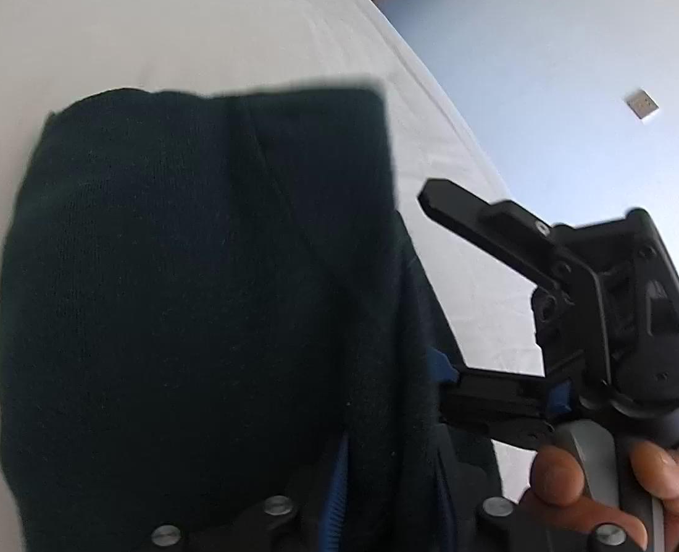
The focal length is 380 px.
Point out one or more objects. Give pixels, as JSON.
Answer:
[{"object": "dark green garment", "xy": [191, 292]}, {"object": "bed", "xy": [110, 20]}, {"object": "pale wall", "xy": [666, 63]}]

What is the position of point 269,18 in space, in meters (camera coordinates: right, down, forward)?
(-0.113, -0.382, 0.462)

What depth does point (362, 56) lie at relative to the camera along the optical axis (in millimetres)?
536

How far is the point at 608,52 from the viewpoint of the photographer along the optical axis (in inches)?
37.80

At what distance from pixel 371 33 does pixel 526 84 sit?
927mm

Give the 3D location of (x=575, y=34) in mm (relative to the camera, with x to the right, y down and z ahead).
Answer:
(847, -988, 1046)

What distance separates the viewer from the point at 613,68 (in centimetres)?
95.7

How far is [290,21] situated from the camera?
48.8cm

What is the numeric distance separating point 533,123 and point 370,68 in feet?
3.335

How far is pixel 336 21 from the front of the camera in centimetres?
58.8

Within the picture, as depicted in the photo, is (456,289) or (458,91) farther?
(458,91)

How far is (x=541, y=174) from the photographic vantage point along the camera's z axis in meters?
1.228

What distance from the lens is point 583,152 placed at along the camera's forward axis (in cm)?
109.3

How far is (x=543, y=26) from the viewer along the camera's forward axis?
113.9 cm

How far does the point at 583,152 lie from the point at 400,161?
1.090 metres

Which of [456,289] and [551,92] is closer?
[456,289]

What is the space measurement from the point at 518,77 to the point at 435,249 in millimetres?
1352

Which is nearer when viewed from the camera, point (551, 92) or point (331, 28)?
point (331, 28)
